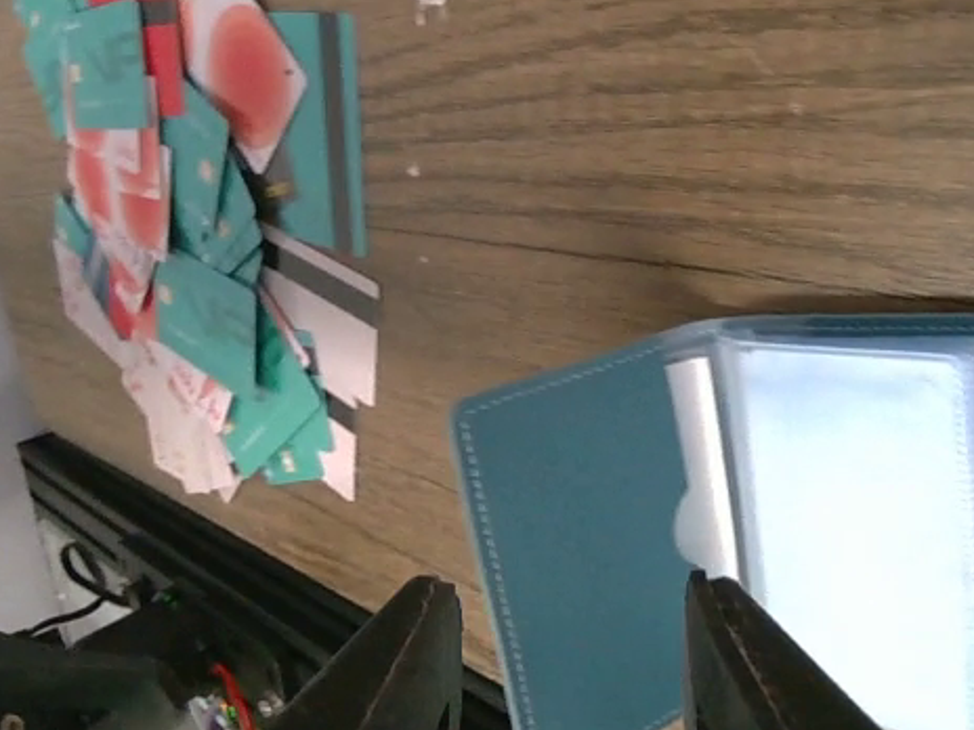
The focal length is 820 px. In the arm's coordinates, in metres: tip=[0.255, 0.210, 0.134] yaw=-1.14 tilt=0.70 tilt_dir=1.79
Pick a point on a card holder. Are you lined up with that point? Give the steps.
Card holder: pixel (597, 502)
Where the gripper would land if lowered straight down: (890, 380)
Error right in the image ≈ -0.054 m
Error up in the image ≈ -0.036 m
Image right, in the arm's axes = (cos(yaw), sin(yaw)) = (cos(-1.14), sin(-1.14)) = (0.418, -0.909)
Image up, in the arm's axes = (-sin(yaw), cos(yaw)) = (0.909, 0.418)
Move = error right * image right + error up * image up = -0.054 * (0.418, -0.909) + (-0.036) * (0.909, 0.418) = (-0.055, 0.034) m
Target = tip + move = (0.255, 0.210) + (-0.055, 0.034) = (0.200, 0.244) m
Length of the move = sqrt((-0.055)^2 + 0.034^2) = 0.065 m
Lined up (within 0.02 m)? 0.065 >= 0.02, so no
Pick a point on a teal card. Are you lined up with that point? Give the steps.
Teal card: pixel (206, 309)
Where the gripper would land if lowered straight down: (890, 380)
Error right in the image ≈ -0.302 m
Error up in the image ≈ -0.040 m (measured parallel to the ground, though from here the point appears above the landing spot)
Image right, in the arm's axes = (cos(yaw), sin(yaw)) = (cos(-1.14), sin(-1.14)) = (0.418, -0.909)
Image up, in the arm's axes = (-sin(yaw), cos(yaw)) = (0.909, 0.418)
Move = error right * image right + error up * image up = -0.302 * (0.418, -0.909) + (-0.040) * (0.909, 0.418) = (-0.163, 0.258) m
Target = tip + move = (0.255, 0.210) + (-0.163, 0.258) = (0.092, 0.468) m
Length of the move = sqrt((-0.163)^2 + 0.258^2) = 0.305 m
Lined up (within 0.02 m)? 0.305 >= 0.02, so no
